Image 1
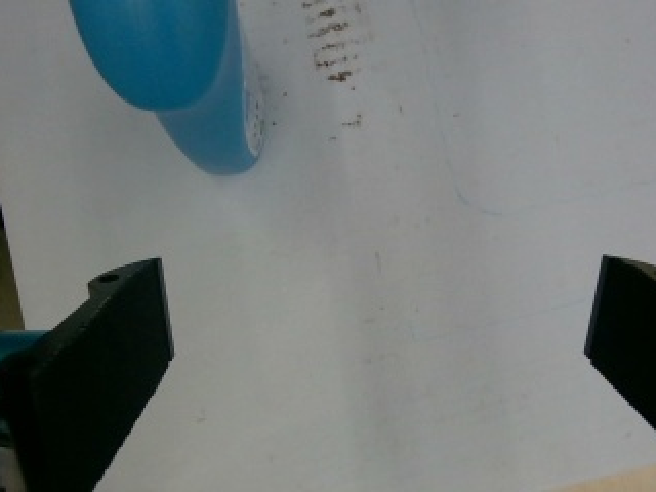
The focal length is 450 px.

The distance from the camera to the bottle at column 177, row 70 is 152 millimetres.
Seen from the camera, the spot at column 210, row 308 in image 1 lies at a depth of 295 millimetres.
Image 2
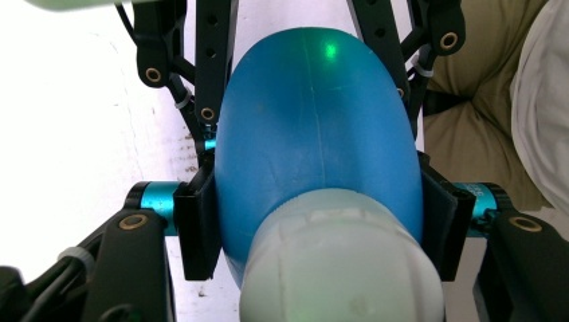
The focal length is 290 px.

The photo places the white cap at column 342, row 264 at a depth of 51 millimetres.
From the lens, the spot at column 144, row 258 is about 61 millimetres away.
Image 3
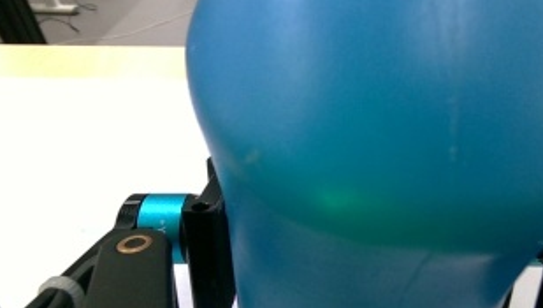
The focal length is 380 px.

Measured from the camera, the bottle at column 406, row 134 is 42 millimetres away.
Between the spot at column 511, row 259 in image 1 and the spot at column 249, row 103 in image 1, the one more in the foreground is the spot at column 249, row 103 in image 1.
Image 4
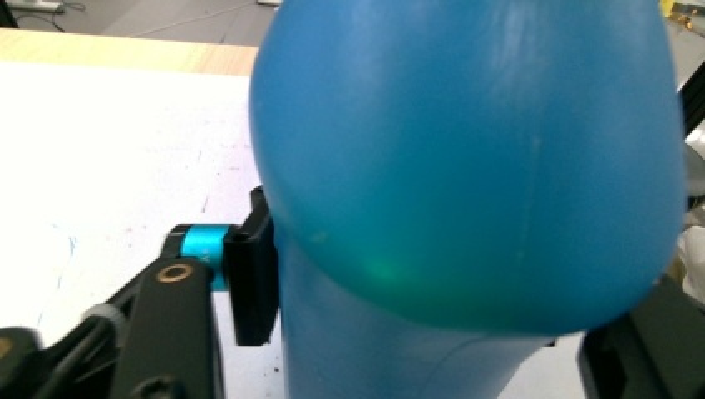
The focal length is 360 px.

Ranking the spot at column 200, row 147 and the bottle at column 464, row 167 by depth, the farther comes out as the spot at column 200, row 147.
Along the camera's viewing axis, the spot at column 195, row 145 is 281 millimetres out.
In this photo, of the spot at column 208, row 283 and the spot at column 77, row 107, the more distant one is the spot at column 77, row 107.
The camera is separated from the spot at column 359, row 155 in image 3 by 44 millimetres.
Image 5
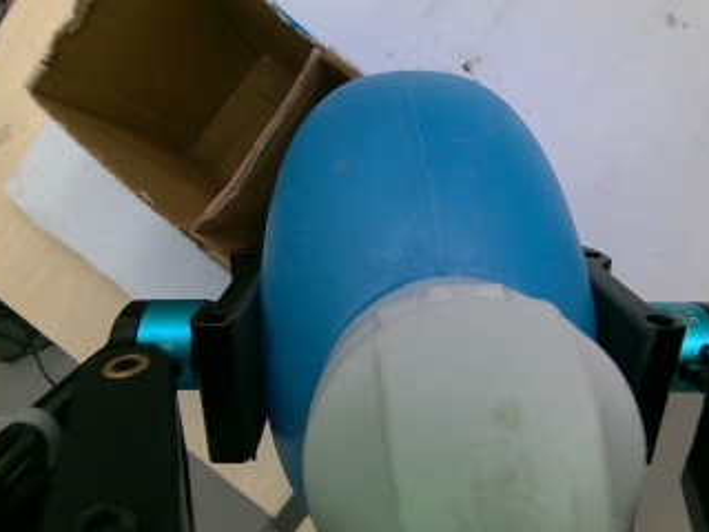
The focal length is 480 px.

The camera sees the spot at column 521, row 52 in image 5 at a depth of 340 millimetres.
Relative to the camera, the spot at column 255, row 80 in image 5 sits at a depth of 361 millimetres.
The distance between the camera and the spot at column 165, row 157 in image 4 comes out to 267 millimetres.
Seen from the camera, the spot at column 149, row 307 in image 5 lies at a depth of 91 millimetres.
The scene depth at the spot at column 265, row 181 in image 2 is 66 millimetres.
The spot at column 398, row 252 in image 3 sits 48 millimetres from the camera.
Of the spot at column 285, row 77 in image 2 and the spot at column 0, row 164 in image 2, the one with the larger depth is the spot at column 0, row 164 in image 2.
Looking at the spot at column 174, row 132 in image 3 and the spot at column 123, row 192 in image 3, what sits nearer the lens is the spot at column 123, row 192 in image 3.
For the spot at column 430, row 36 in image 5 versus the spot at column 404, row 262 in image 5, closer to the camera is the spot at column 404, row 262 in image 5.
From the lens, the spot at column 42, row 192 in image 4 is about 226 millimetres away.
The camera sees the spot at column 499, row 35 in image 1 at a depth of 313 millimetres.
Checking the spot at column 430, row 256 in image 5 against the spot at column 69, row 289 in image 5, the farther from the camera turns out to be the spot at column 69, row 289 in image 5.
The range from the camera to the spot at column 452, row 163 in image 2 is 430 millimetres.
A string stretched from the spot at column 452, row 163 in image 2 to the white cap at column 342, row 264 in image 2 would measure 449 millimetres.
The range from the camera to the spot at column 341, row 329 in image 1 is 299 millimetres.
